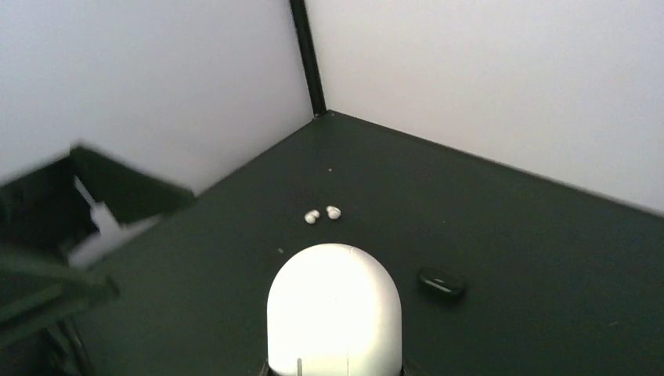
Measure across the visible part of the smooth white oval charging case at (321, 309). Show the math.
Physical size ~ 4.0 cm
Edges: (267, 309), (400, 309)
Apparent size = 400 - 267 = 133 px
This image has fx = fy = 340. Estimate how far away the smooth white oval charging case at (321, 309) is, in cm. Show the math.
Depth = focal length * physical size / apparent size = 340 * 4.0 / 133 = 10.2 cm
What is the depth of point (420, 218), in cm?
58.3
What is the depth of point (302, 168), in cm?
75.8
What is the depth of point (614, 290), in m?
0.434
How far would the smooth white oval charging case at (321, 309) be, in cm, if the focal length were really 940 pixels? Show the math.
Depth = focal length * physical size / apparent size = 940 * 4.0 / 133 = 28.3 cm
